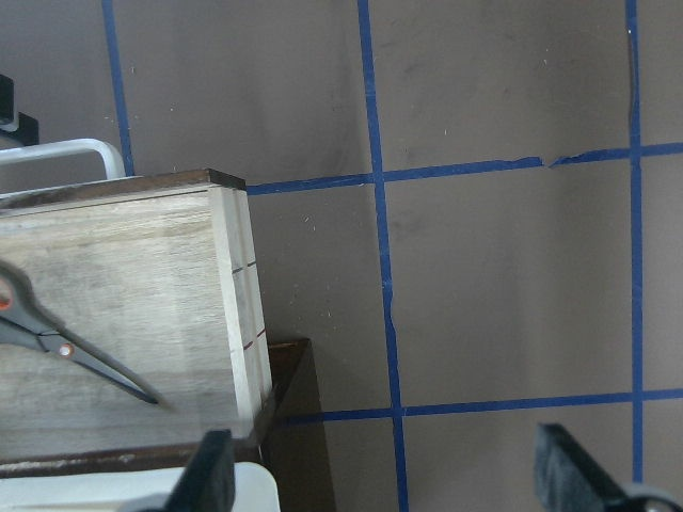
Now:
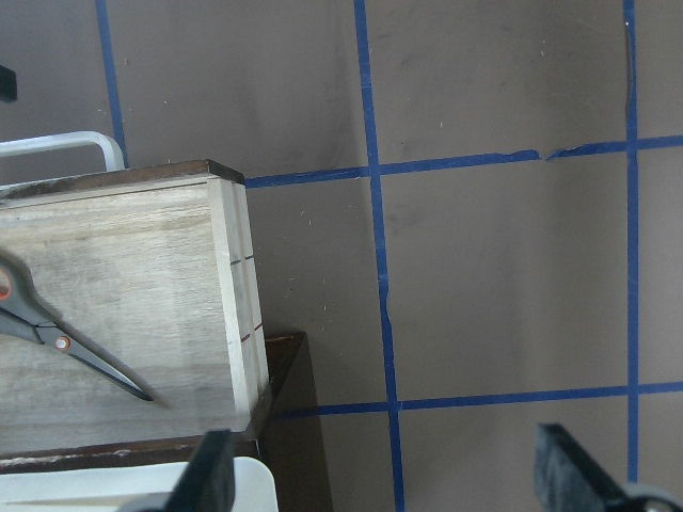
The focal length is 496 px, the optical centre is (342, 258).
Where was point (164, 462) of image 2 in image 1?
[167, 467]
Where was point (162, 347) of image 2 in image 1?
[166, 353]
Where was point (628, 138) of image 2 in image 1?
[631, 145]
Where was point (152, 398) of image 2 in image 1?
[156, 401]
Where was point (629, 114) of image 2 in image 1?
[632, 121]
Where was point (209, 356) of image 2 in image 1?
[212, 362]
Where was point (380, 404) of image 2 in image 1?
[384, 411]
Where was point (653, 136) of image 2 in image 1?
[656, 142]
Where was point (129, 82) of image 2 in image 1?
[135, 90]
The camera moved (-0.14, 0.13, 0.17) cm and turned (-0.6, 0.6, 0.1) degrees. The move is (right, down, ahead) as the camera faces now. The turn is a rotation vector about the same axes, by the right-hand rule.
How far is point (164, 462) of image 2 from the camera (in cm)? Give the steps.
Match in image 1: (167, 467)
Lens distortion: small
With the camera's turn undone = (167, 467) rotated by (0.6, -0.6, -0.1) degrees = (162, 462)
Disparity in x = 162 − 164 = -2 px, too small to triangulate
Depth by eye ≈ 30.4 cm
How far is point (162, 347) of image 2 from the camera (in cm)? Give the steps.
Match in image 1: (166, 353)
Lens distortion: small
With the camera's turn undone = (166, 353) rotated by (0.6, -0.6, -0.1) degrees = (161, 348)
Disparity in x = 161 − 162 = -1 px, too small to triangulate
Depth by eye ≈ 37.9 cm
